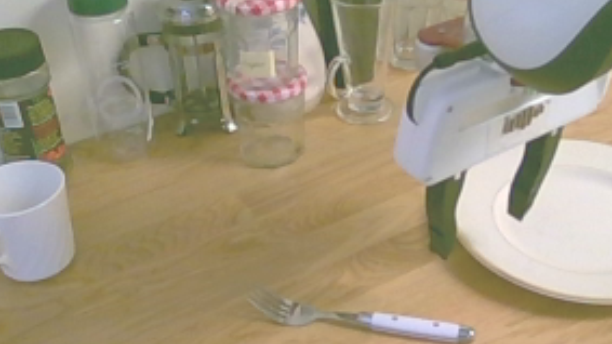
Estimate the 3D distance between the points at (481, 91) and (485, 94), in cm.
0.6
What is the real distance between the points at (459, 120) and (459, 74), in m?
0.031
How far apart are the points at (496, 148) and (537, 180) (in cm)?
9.5
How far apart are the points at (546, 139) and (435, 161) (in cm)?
13.3
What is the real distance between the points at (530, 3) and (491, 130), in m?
0.199
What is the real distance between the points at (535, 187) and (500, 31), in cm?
29.1
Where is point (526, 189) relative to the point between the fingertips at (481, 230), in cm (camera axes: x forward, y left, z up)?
-0.5, -3.8, 3.5
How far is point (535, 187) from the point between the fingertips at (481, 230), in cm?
5.8
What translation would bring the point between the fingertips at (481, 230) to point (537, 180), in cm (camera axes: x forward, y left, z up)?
-1.1, -4.5, 4.2
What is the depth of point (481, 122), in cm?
60.0
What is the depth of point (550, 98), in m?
0.638
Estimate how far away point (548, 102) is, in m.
0.639
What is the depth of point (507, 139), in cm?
63.2
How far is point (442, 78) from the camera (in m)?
0.569
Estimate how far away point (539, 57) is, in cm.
43.3
